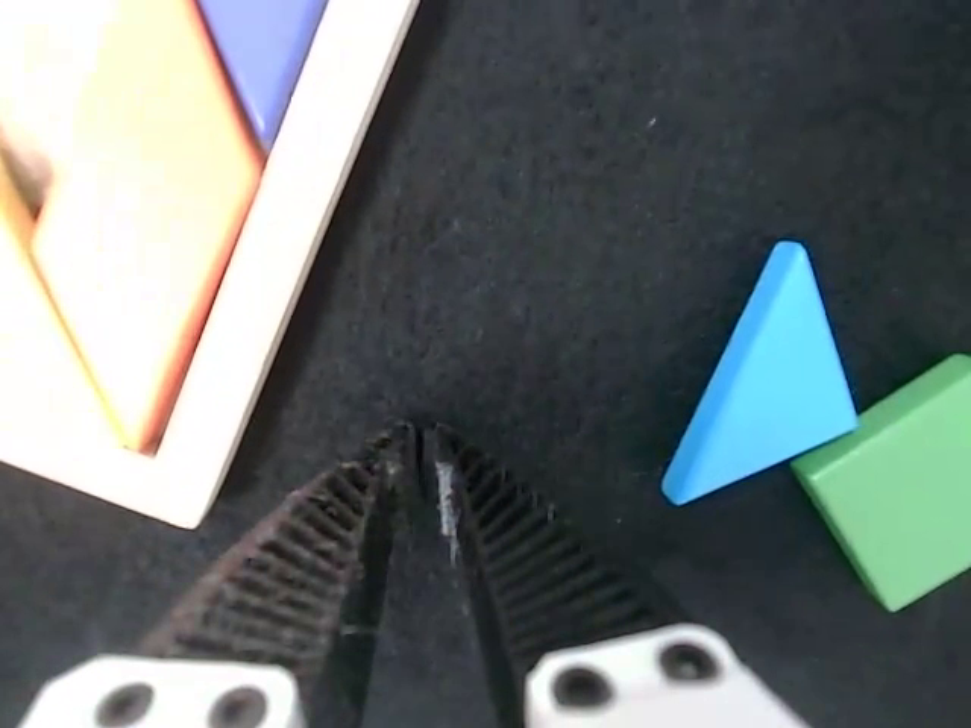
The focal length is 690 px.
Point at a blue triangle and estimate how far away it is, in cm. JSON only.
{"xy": [777, 401], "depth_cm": 11.8}
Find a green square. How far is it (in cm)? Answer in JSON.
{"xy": [888, 486], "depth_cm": 12.3}
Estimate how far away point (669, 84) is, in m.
0.11
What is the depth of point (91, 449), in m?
0.11
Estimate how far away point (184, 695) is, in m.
0.07
